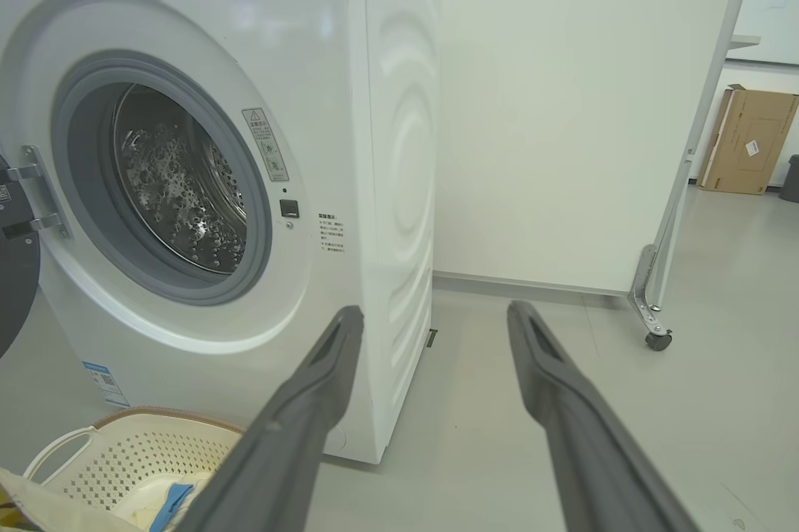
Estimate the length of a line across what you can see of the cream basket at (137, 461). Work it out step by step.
Real size ≈ 14.8 cm
Opposite edges: (114, 414), (156, 497)
Size in the image = √((156 − 114)² + (497 − 414)²) = 93 px
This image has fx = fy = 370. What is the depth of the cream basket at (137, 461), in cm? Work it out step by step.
Distance = focal length × real size / size in the image = 370 × 14.8 / 93 = 58.9 cm
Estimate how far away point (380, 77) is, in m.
0.408
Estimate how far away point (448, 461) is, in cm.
67.2
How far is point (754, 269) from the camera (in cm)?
144.8
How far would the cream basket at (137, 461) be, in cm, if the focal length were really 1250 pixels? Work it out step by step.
Distance = focal length × real size / size in the image = 1250 × 14.8 / 93 = 198.9 cm
